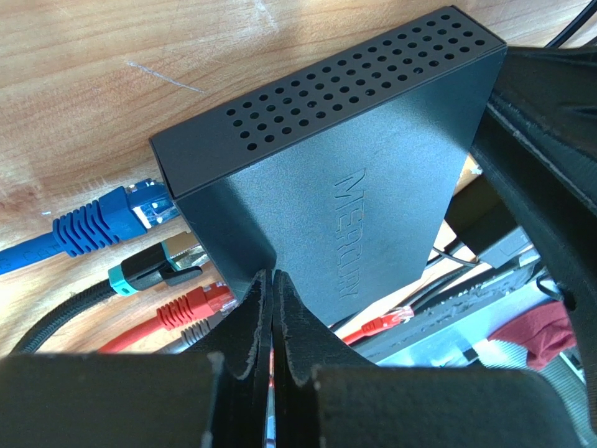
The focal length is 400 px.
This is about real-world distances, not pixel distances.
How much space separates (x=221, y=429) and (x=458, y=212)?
22.4 cm

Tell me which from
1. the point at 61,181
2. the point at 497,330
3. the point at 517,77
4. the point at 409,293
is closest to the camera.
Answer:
the point at 61,181

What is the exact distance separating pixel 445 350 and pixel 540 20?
706mm

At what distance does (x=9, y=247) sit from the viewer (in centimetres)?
11.5

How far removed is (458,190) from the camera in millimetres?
237

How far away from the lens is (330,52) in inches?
4.63

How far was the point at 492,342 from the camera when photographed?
1003 mm

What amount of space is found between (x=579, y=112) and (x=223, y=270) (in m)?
0.115

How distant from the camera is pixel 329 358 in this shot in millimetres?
74

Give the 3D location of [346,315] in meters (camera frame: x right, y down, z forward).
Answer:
(0.026, 0.051, 0.228)

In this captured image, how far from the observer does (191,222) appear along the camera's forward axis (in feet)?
0.356

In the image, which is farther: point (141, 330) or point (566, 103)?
point (141, 330)

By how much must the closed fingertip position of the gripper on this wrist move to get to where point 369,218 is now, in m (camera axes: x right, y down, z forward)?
(0.036, -0.023, 0.005)

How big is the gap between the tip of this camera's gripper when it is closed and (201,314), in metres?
0.041

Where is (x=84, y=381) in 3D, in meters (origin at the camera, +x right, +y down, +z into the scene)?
(-0.017, 0.012, 0.030)

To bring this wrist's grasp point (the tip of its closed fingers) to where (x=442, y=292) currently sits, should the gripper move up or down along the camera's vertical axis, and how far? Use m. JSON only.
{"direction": "down", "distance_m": 0.052}

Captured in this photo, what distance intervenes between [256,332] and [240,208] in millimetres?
39

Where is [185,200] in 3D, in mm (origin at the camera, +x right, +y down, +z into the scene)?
(-29, -6, 101)

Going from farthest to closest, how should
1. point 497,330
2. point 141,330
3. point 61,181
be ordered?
point 497,330 → point 141,330 → point 61,181

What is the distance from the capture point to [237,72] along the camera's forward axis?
0.108 meters

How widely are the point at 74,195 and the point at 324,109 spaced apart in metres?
0.075

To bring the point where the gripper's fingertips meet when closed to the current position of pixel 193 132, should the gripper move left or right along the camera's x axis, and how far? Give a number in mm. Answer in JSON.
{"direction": "left", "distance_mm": 19}

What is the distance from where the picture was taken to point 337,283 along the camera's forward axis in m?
0.187

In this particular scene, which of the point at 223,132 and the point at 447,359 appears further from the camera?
the point at 447,359

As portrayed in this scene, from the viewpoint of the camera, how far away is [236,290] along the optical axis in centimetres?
14.7
